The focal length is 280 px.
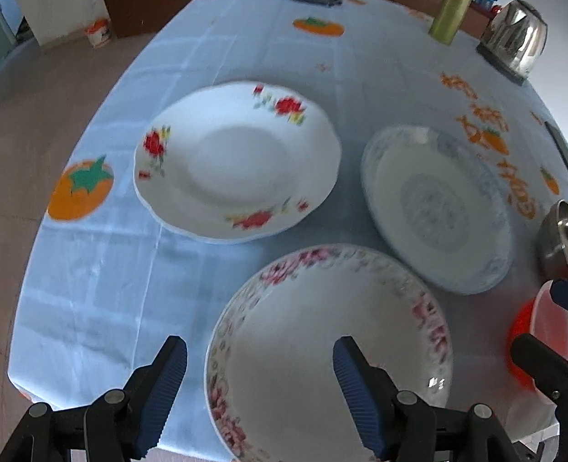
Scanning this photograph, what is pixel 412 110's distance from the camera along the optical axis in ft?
1.110

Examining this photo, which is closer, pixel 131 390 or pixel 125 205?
pixel 131 390

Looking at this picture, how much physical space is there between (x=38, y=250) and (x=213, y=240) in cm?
18.8

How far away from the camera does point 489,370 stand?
0.195m

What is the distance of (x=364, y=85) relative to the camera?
1.137ft

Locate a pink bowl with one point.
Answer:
(547,341)

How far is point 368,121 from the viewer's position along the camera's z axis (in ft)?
1.009

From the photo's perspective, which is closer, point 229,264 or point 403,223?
point 229,264

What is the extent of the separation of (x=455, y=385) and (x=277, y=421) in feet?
0.529

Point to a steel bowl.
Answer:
[567, 246]

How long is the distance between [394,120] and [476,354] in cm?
28.1

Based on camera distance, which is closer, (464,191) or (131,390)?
(131,390)

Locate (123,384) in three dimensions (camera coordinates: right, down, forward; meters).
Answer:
(-0.117, 0.111, 0.158)

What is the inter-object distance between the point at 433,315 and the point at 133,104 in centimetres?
38.5

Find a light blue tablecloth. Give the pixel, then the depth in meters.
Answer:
(95, 300), 0.183 meters

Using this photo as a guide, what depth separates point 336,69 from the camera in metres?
0.358

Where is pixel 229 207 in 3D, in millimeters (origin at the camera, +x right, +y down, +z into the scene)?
(-44, -20, 226)

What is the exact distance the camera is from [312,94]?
1.046ft

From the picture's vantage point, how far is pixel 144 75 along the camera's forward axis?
1.043 ft

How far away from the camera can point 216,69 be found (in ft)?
1.078
